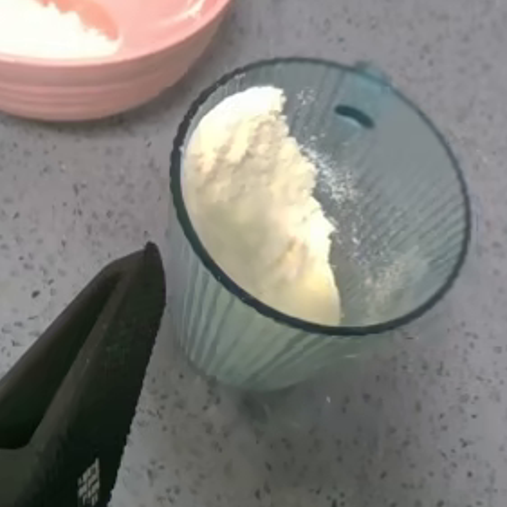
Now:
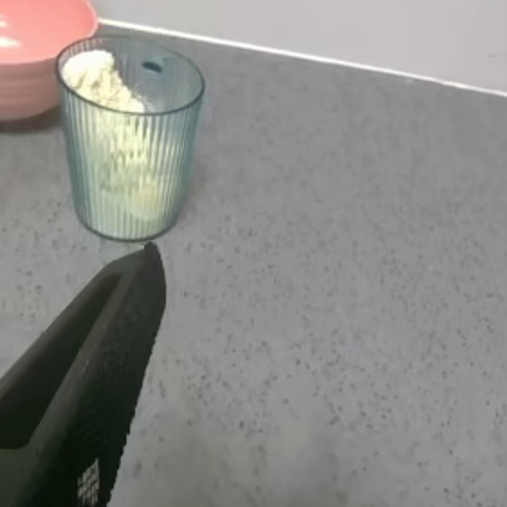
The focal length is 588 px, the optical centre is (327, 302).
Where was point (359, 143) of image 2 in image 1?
out of view
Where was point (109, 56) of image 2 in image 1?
[276, 96]
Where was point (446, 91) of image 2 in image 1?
out of view
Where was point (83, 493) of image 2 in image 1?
on the gripper
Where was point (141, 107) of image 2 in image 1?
[313, 170]
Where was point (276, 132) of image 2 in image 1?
[489, 147]
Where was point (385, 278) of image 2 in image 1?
out of view
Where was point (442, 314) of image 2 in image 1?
out of view
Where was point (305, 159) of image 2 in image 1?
out of view
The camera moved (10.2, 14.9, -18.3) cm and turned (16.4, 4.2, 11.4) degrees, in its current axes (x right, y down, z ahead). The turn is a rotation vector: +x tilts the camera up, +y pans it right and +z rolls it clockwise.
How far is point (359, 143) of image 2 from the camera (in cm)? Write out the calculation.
In image 1: out of view, so can't triangulate
Estimated depth ≈ 55.7 cm
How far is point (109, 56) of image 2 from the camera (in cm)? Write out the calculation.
In image 1: (276, 96)
Lens distortion: small
Corrected for the turn = (276, 96) rotated by (-16.4, -4.2, -11.4) degrees = (214, 287)
Parallax in y = 287 - 56 = 231 px
Pixels from centre = 287 - 302 = -15 px
Depth = (focal length · move down - pixels from centre · move ahead) / parallax = (588 · 14.9 - (-15) · (-18.3)) / 231 = (8761.2 - 274.5) / 231 = 8486.7 / 231 = 36.7 cm
